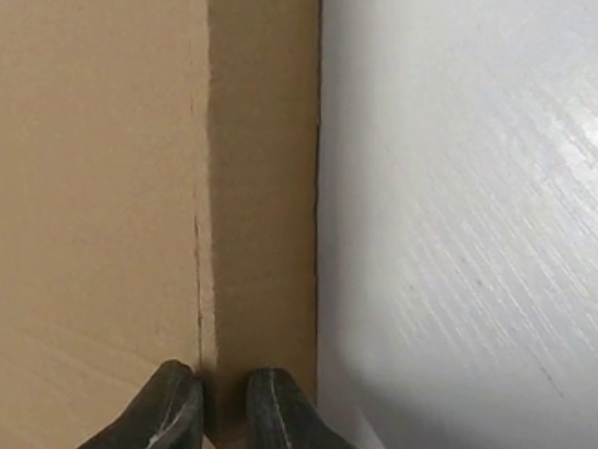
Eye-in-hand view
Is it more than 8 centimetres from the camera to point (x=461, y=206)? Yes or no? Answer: yes
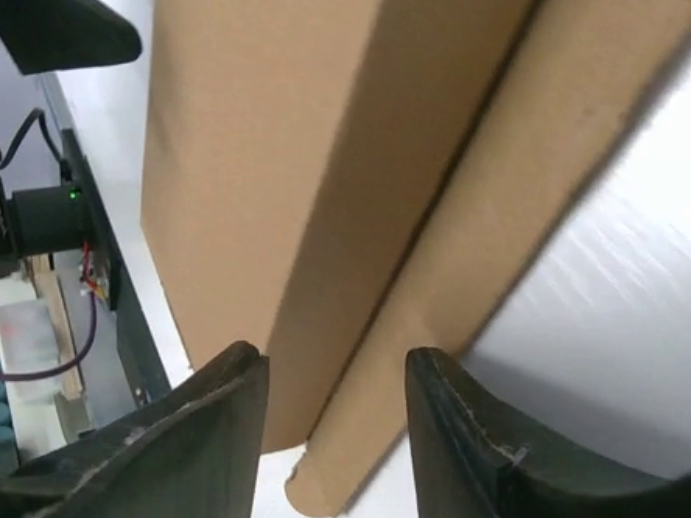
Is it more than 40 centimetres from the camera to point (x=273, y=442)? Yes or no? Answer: no
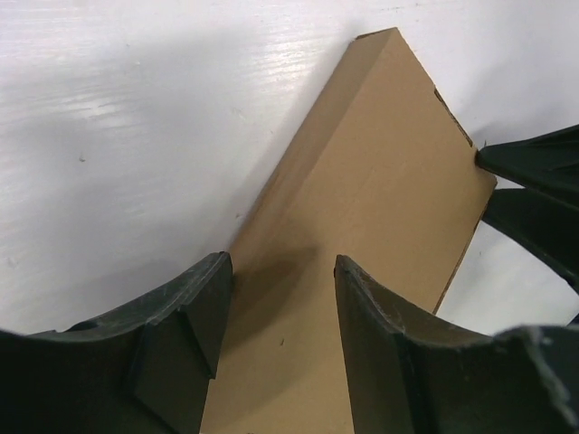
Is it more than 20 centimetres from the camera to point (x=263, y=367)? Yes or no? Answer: no
